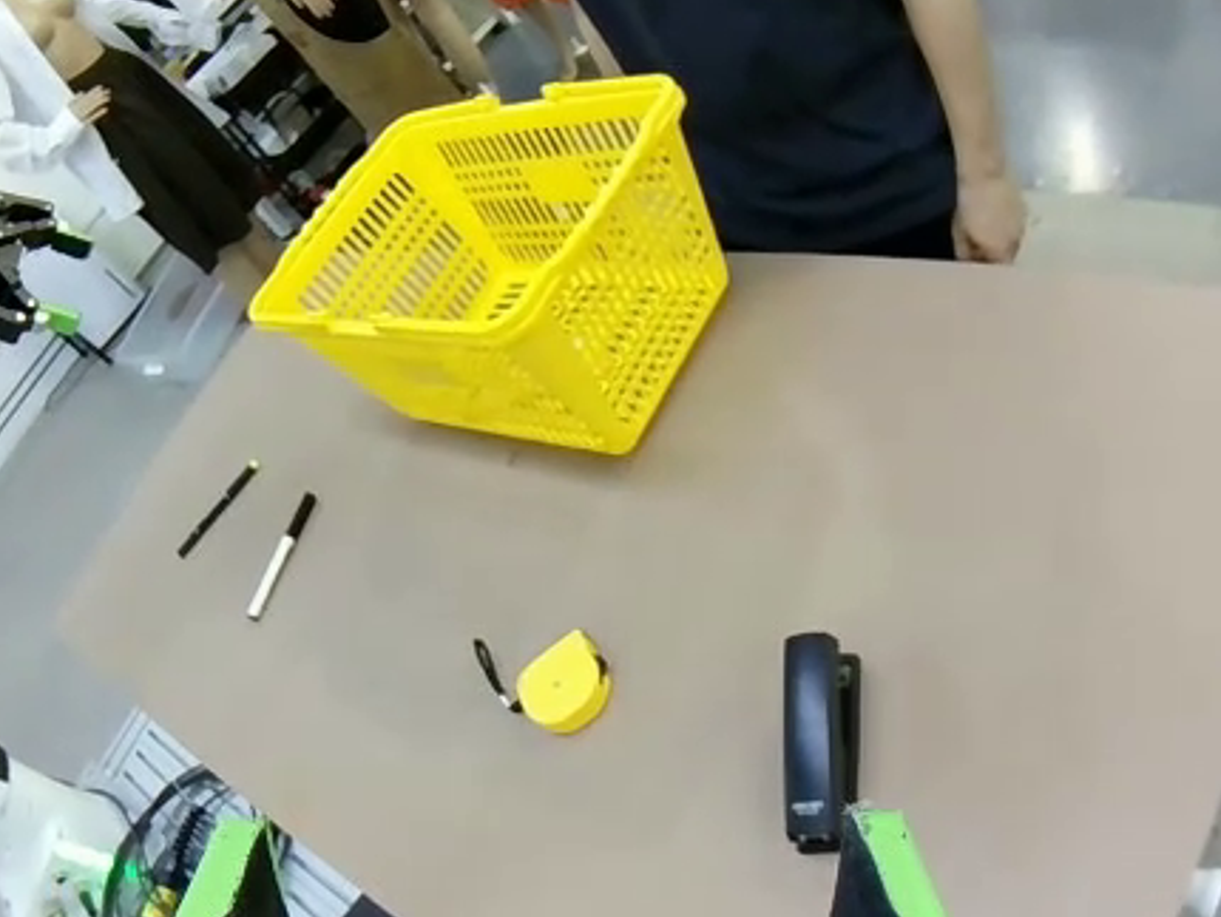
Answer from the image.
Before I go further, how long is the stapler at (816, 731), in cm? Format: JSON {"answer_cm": 12}
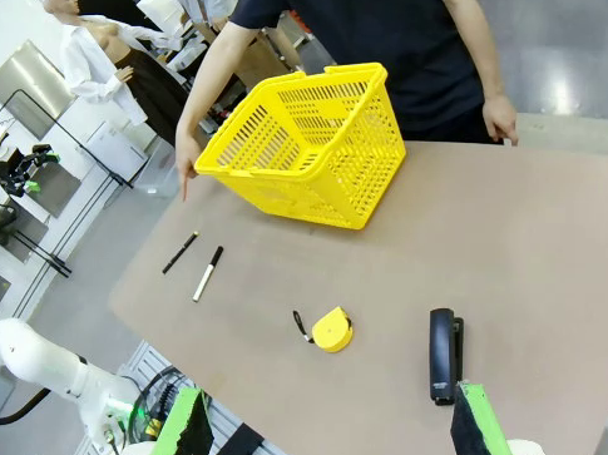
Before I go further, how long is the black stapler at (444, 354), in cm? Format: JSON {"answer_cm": 12}
